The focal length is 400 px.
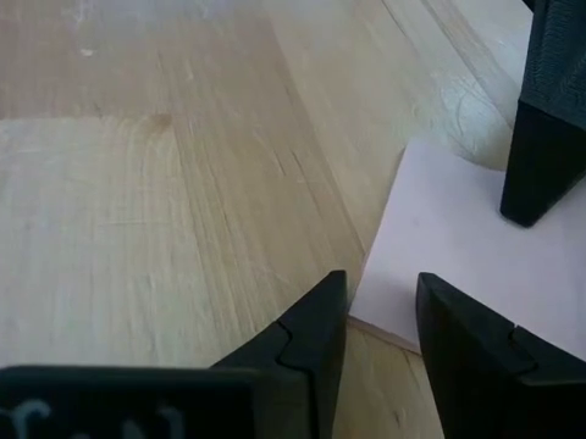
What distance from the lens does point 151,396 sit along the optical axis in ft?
0.098

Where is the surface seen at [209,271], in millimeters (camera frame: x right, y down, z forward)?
(-15, 10, 75)

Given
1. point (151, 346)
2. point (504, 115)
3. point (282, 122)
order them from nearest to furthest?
point (151, 346), point (282, 122), point (504, 115)

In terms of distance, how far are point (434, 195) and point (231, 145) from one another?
0.164ft

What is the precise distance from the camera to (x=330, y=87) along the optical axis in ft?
0.341

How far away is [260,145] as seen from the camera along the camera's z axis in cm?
9.0

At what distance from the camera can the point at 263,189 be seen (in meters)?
0.085

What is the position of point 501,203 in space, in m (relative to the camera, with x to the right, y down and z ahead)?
(0.056, -0.004, 0.101)

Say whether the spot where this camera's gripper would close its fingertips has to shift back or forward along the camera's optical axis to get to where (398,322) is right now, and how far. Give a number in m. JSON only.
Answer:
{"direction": "back", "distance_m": 0.031}

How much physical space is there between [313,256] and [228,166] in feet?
0.086

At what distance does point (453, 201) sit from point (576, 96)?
0.042 m

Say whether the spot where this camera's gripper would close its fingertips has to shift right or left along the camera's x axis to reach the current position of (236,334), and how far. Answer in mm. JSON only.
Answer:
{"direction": "left", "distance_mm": 32}

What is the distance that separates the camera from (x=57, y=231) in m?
0.073

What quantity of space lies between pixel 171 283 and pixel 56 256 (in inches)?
0.75

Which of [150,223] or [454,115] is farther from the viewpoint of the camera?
[454,115]

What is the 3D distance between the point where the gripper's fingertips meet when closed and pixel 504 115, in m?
0.071

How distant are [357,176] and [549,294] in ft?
0.181

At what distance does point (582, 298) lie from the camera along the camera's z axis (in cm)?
9.1

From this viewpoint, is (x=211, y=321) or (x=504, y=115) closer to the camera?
(x=211, y=321)

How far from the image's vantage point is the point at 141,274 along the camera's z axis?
0.238 feet

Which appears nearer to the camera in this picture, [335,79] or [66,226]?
[66,226]

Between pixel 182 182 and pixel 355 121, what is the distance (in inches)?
1.77

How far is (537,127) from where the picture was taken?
0.317 ft

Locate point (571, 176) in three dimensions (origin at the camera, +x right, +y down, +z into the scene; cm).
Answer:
(7.0, -1.1, 9.2)

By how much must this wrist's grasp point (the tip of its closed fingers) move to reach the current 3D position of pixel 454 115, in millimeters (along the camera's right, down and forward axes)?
(25, -51, 3)

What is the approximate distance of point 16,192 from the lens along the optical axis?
0.249 feet

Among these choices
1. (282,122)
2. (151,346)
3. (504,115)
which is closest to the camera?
(151,346)
